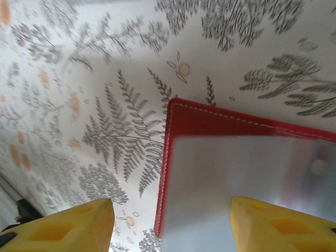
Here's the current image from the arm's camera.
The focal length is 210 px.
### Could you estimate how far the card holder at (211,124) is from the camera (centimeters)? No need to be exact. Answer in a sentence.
Relative to the camera, the card holder at (211,124) sits at a depth of 11 cm.

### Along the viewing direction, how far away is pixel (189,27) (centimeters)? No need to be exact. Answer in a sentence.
Seen from the camera, pixel (189,27) lies at a depth of 12 cm.

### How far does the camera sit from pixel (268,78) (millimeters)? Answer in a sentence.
In this image, the depth of pixel (268,78) is roughly 100 mm.

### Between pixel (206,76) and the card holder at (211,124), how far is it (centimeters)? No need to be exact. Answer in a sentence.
The vector from the card holder at (211,124) to pixel (206,76) has a length of 3 cm.

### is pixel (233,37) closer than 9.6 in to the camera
Yep

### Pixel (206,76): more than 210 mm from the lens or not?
Nope

